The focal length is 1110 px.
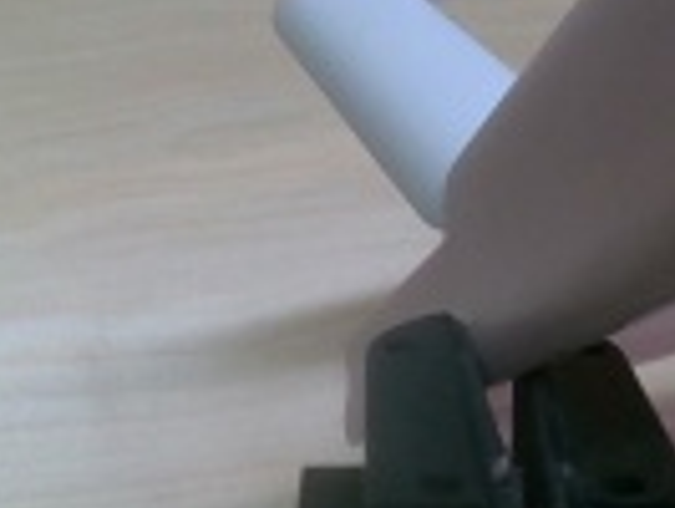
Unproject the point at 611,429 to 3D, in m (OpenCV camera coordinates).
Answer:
(0.023, 0.015, 0.089)

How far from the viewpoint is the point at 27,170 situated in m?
0.327

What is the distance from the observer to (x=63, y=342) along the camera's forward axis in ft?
1.034

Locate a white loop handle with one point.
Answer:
(398, 38)

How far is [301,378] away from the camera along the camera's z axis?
12.76 inches

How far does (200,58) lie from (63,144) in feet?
0.163

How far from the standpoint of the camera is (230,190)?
1.102 ft

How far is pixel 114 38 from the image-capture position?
34.2cm

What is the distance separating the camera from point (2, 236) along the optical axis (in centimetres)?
32.0

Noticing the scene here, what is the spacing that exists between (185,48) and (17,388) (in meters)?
0.115

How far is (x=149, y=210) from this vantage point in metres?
0.330

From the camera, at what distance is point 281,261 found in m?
0.333

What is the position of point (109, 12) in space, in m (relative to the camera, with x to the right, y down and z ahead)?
(-0.069, -0.073, 0.344)
